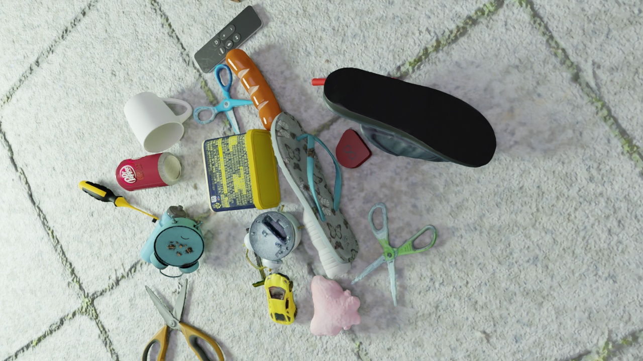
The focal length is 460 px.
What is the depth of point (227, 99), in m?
0.835
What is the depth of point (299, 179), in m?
0.706
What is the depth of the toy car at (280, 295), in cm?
79.5
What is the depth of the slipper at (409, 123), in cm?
70.1
